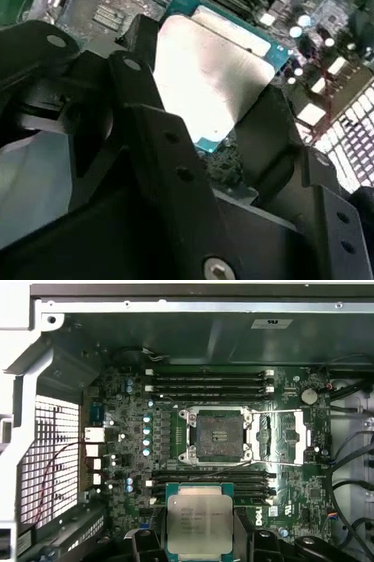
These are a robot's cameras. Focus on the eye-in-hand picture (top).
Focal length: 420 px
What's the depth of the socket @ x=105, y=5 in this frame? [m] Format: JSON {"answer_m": 0.271}
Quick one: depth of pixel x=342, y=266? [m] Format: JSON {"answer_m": 0.084}
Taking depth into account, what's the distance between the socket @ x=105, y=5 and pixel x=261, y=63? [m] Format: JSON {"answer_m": 0.156}
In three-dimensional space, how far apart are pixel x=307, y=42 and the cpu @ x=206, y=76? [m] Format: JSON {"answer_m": 0.158}
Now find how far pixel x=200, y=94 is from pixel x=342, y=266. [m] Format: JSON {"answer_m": 0.087}
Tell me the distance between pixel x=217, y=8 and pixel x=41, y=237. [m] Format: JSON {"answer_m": 0.100}
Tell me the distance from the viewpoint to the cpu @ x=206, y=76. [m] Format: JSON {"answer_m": 0.153}
